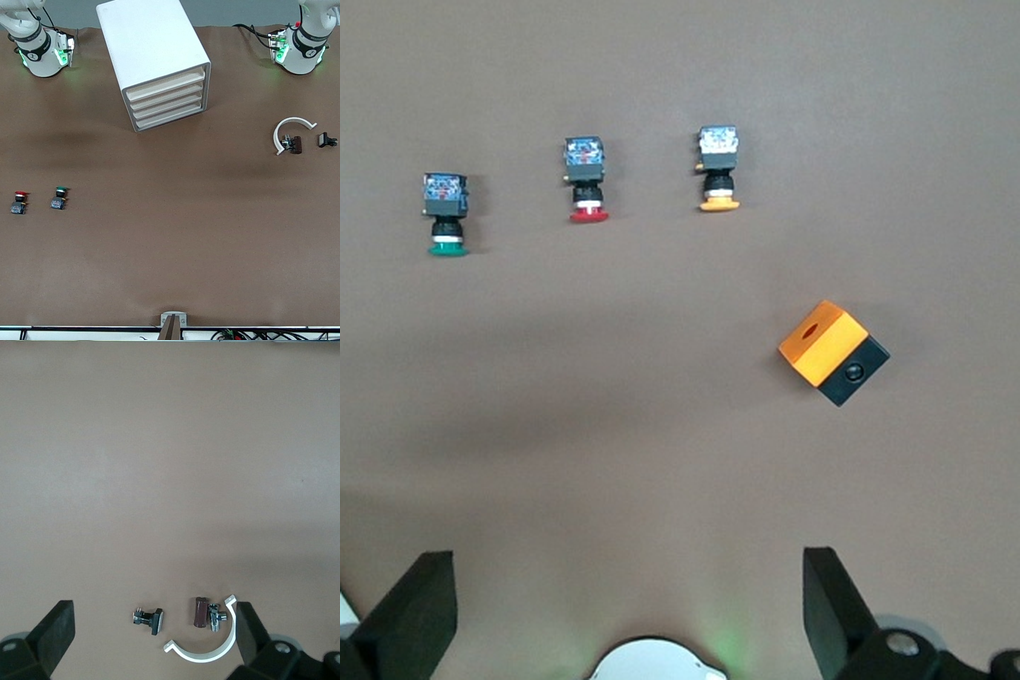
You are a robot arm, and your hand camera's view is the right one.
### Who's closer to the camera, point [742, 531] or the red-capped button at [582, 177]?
Closer: the red-capped button at [582, 177]

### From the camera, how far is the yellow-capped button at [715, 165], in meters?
The camera is 0.57 meters from the yellow-capped button at [715, 165].

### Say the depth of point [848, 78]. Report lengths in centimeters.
Around 58 centimeters.

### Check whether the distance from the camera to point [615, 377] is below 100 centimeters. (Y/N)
Y

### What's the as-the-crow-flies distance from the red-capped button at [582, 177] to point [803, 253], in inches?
Somewhere around 9 inches.

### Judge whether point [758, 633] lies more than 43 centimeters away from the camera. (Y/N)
Y

